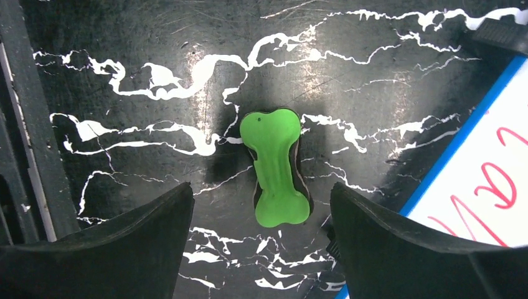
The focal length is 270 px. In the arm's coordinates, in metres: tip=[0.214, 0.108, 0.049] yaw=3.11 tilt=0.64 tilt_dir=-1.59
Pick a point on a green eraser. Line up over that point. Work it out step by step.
Green eraser: pixel (270, 130)
Going straight down, the gripper lands at: (252, 166)
Error right in the image ≈ 0.012 m
Error up in the image ≈ 0.027 m
Image right, in the arm's axes = (cos(yaw), sin(yaw)) = (cos(3.11), sin(3.11)) = (-1.000, 0.032)
Image up, in the arm's axes = (-sin(yaw), cos(yaw)) = (-0.032, -1.000)
Move = error right × image right + error up × image up = 0.012 × (-1.000, 0.032) + 0.027 × (-0.032, -1.000) = (-0.013, -0.027) m
New position = tip + move = (0.214, 0.108) + (-0.013, -0.027) = (0.201, 0.081) m
Length of the move = √((-0.013)² + (-0.027)²) = 0.030 m
Lined up already (within 0.02 m)? 0.030 ≥ 0.02, so no
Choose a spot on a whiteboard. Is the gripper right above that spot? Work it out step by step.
Whiteboard: pixel (468, 200)
Going straight down, the gripper lands at: (252, 166)
Error right in the image ≈ 0.121 m
Error up in the image ≈ -0.009 m
Image right, in the arm's axes = (cos(yaw), sin(yaw)) = (cos(3.11), sin(3.11)) = (-1.000, 0.032)
Image up, in the arm's axes = (-sin(yaw), cos(yaw)) = (-0.032, -1.000)
Move = error right × image right + error up × image up = 0.121 × (-1.000, 0.032) + (-0.009) × (-0.032, -1.000) = (-0.121, 0.013) m
New position = tip + move = (0.214, 0.108) + (-0.121, 0.013) = (0.093, 0.121) m
Length of the move = √((-0.121)² + 0.013²) = 0.122 m
Lined up (within 0.02 m)? 0.122 ≥ 0.02, so no
